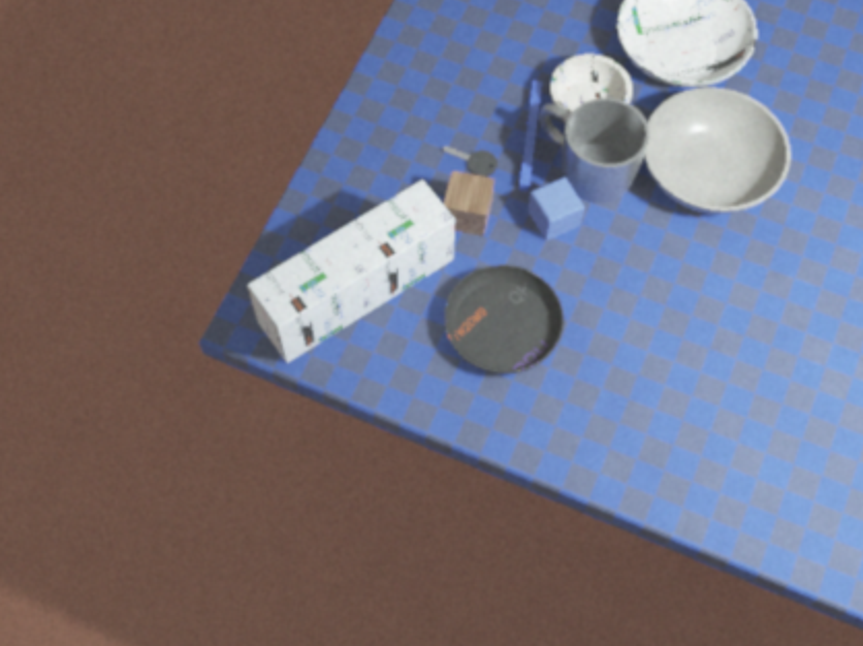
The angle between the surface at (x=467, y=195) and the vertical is 90°.
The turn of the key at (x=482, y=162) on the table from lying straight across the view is 6°.
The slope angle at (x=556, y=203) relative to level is 1°.
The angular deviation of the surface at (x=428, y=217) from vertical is 89°.
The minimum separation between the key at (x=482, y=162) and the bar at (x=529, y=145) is 2.3cm.
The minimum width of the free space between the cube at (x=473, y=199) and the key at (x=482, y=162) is 2.3cm.
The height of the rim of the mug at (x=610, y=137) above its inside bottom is 6.2cm.
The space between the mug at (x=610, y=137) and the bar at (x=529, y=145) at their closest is 1.2cm.
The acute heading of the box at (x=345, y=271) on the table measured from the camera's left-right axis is 35°.
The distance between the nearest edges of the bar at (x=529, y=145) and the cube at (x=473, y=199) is 2.8cm.
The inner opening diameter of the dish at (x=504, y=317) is 9.9cm.
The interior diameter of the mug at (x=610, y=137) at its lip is 6.7cm.
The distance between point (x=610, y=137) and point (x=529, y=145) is 7.4cm.
